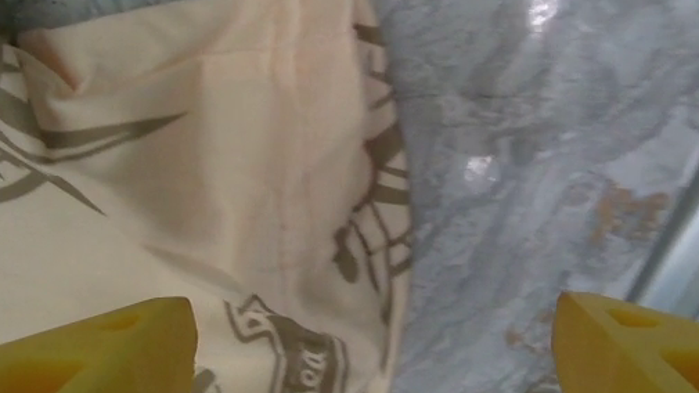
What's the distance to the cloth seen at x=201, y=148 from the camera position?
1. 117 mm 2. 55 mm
1
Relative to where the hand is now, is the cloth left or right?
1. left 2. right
1
